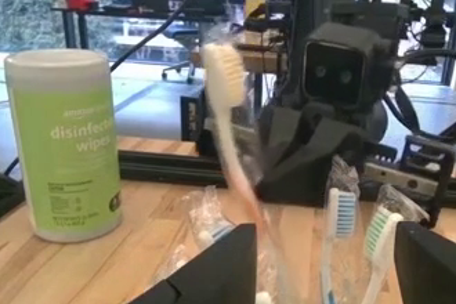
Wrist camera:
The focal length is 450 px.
Question: would 20 cm of forward travel leave the gripper short of the toothbrush located at (384, 221)
Write 1 for yes and 0 for no.
Answer: 0

Question: Estimate how far the toothbrush located at (384, 221) sits to the left or right of the gripper tips. Measure in centimeters. Reply in plain English.
Answer: Compared with the fingertips, the toothbrush located at (384, 221) sits off to the side by 3.9 cm right.

